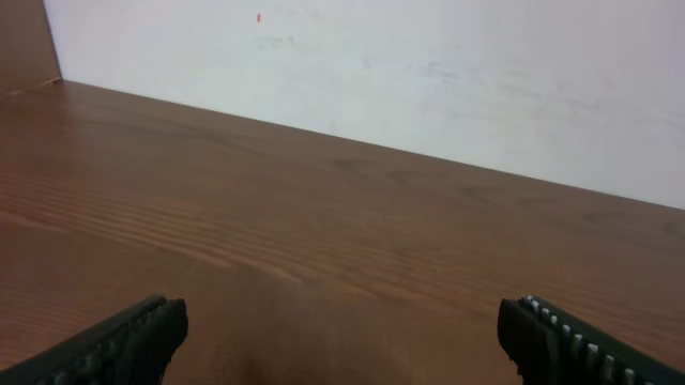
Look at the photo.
### How far forward must the end effector still travel before its fingertips come level with the wooden side board at [344, 249], in cm?
Approximately 24.9 centimetres.

